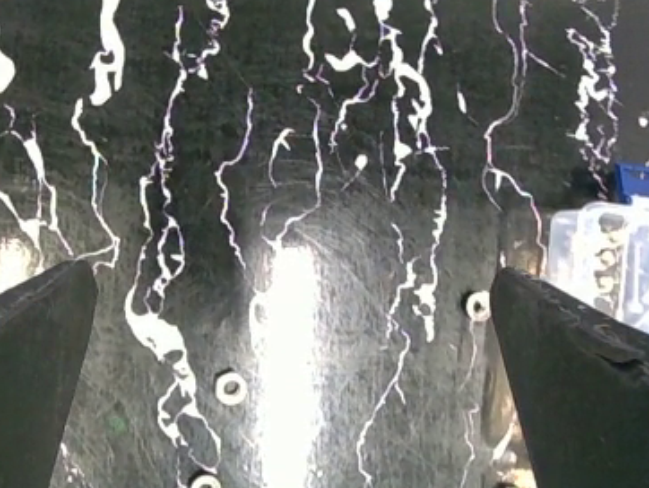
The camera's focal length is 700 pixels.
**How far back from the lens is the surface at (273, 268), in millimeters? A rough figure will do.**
321 millimeters

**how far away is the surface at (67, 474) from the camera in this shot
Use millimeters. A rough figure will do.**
302 millimeters

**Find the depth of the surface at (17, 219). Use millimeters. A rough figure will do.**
293 millimeters

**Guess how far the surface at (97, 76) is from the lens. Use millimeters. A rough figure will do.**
299 millimeters

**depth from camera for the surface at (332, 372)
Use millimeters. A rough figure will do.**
329 millimeters

